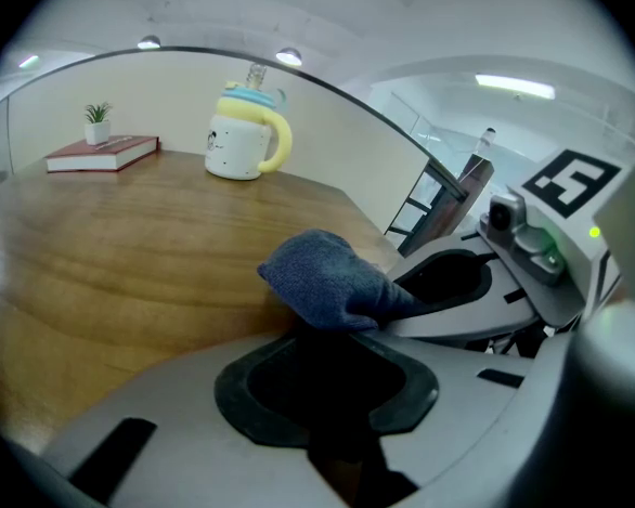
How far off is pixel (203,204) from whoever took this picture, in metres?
about 0.184 m
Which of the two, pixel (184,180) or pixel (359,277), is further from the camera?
pixel (184,180)
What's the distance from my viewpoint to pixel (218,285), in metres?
about 0.117 m
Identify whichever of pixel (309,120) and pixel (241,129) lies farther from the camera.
pixel (309,120)
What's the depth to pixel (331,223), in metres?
about 0.276 m
